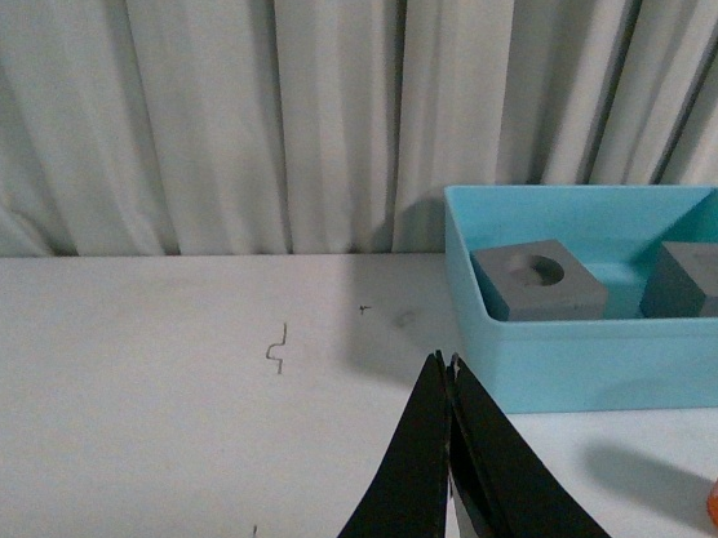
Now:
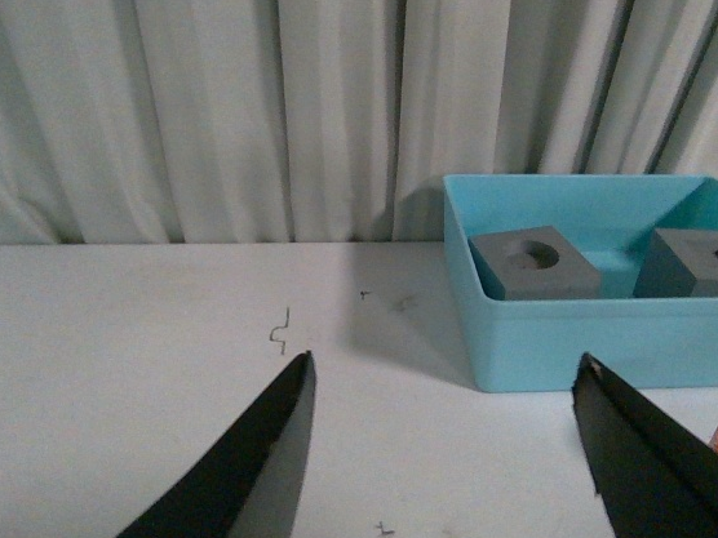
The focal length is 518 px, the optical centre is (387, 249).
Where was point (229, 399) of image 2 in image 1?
[223, 420]
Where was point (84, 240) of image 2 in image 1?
[77, 252]
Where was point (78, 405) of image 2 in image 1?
[66, 427]
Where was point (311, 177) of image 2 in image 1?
[309, 187]
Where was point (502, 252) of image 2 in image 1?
[505, 267]
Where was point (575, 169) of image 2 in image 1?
[579, 179]
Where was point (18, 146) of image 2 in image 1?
[9, 156]
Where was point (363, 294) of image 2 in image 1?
[362, 309]
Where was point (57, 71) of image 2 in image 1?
[47, 81]
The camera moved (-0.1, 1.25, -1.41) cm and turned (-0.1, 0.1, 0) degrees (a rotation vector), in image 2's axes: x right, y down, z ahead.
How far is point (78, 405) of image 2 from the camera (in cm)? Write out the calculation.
Same point in image 1: (66, 427)
Lens distortion: small
Corrected for the turn = (66, 427) rotated by (0.1, -0.1, 0) degrees = (65, 426)
Disparity in y = 426 - 405 = 21 px
Pixels from centre = 426 - 249 = 177 px
Depth = (focal length * move down - pixels from centre * move ahead) / disparity = (518 * 1.25 - 177 * (-1.41)) / 21 = (647.5 - (-249.57)) / 21 = 897.07 / 21 = 42.7 cm
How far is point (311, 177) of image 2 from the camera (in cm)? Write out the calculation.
Same point in image 1: (309, 187)
Lens distortion: small
Corrected for the turn = (309, 187) rotated by (0.1, -0.1, 0) degrees = (308, 186)
Disparity in y = 186 - 177 = 9 px, too small to triangulate
Depth by eye: about 58.1 cm
